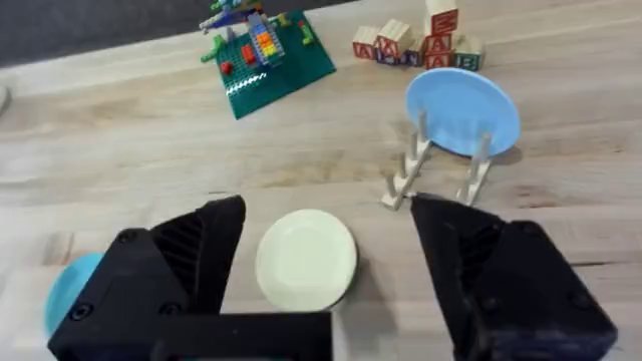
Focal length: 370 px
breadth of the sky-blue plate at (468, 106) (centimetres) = 10.9
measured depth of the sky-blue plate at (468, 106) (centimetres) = 35.0
